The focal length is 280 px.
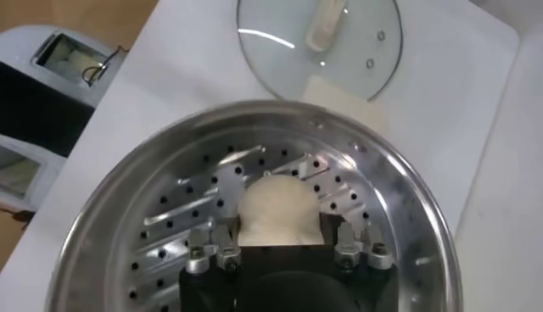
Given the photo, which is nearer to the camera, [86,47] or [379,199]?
[379,199]

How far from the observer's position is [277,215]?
21.8cm

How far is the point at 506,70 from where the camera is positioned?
0.52 meters

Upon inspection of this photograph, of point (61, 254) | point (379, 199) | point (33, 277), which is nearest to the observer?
point (61, 254)

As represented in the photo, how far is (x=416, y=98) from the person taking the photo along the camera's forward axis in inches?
18.87

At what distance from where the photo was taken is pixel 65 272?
0.598 ft

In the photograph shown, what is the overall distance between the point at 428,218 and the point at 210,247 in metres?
0.18

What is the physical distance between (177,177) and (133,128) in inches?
7.38

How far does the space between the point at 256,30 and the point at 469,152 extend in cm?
42.1

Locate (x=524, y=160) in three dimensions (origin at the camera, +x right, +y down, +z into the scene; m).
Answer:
(0.456, -0.001, 0.502)

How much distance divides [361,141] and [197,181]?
155mm

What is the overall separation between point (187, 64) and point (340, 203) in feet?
0.99

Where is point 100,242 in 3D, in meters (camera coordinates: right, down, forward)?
(-0.136, 0.065, 0.218)

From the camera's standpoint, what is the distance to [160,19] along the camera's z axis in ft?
1.37

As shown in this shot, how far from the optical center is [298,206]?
8.86 inches

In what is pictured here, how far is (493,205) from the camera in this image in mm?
483

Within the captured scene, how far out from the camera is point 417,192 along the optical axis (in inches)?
9.07

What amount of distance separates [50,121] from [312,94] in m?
0.75

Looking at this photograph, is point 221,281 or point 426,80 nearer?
point 221,281

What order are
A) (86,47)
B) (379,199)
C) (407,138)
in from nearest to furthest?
(379,199) → (407,138) → (86,47)

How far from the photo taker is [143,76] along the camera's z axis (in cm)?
40.6

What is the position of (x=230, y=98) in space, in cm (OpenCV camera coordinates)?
(-6.6, -9.4, 42.5)

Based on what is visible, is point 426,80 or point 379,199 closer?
point 379,199
